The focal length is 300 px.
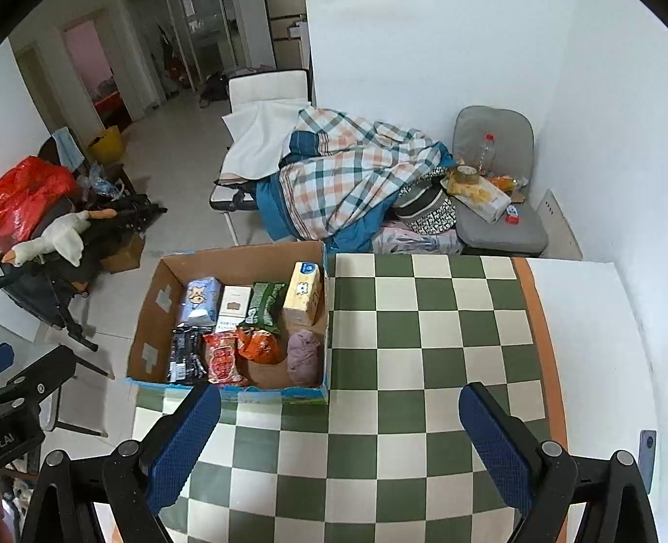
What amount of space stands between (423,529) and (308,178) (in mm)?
1077

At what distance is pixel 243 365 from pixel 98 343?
1.505m

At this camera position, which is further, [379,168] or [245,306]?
[379,168]

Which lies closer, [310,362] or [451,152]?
[310,362]

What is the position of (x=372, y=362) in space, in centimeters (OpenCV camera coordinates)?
(6.4, 14.9, 47.5)

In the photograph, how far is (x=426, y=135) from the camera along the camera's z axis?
1183 mm

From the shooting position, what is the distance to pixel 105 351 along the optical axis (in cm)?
129.8

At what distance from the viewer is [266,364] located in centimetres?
47.3

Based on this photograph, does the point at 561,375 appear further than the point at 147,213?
No

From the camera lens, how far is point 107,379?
1.191 metres

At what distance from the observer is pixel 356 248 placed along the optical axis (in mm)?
1144

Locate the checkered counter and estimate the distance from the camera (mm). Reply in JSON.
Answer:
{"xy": [419, 349], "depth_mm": 482}

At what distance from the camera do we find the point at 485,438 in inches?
3.12

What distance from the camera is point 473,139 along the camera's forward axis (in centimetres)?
110.1

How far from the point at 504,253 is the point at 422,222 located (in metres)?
0.370

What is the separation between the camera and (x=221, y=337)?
0.492m

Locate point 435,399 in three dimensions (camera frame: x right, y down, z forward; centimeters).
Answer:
(16.3, 20.0, 42.8)

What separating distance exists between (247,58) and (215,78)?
507 mm
